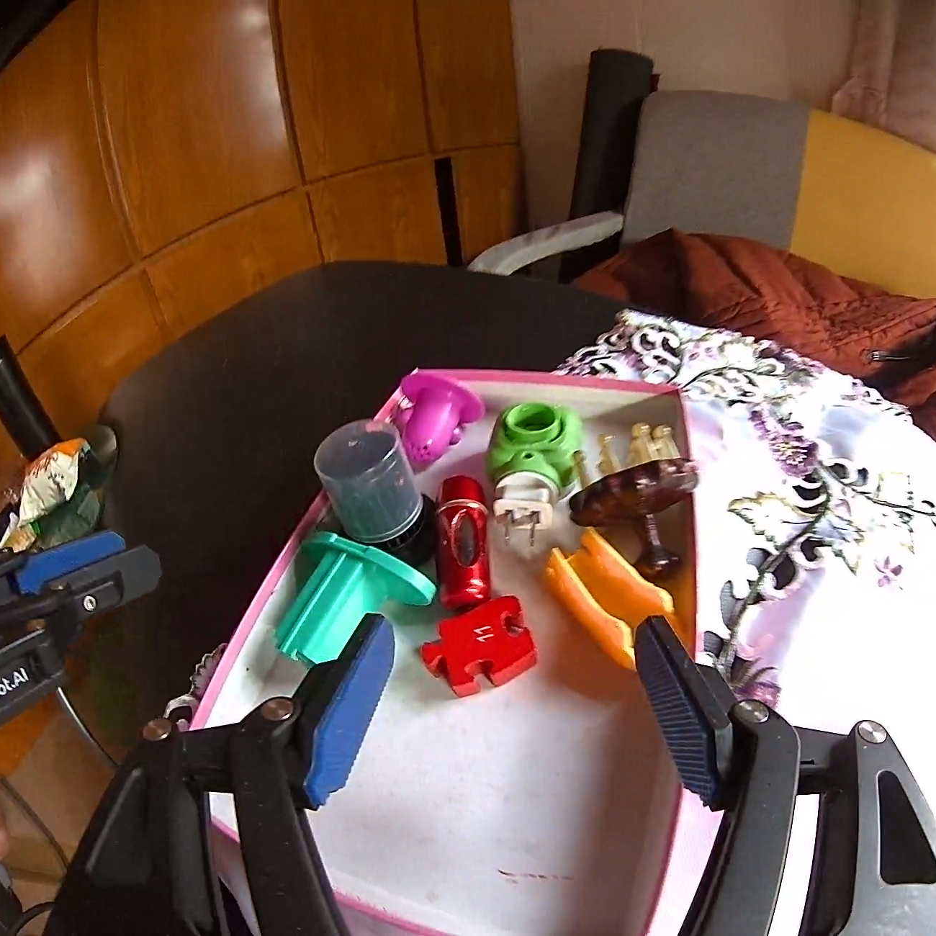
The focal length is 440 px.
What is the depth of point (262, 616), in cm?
18.0
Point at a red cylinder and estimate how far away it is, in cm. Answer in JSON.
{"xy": [463, 541], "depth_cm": 20.2}
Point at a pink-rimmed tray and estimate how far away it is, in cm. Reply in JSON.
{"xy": [286, 555], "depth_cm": 19.8}
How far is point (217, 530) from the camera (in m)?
0.256
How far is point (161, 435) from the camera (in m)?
0.356
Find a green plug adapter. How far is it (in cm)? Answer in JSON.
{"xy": [528, 454], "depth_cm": 22.1}
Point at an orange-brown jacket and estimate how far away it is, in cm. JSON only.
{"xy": [841, 325], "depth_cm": 46.6}
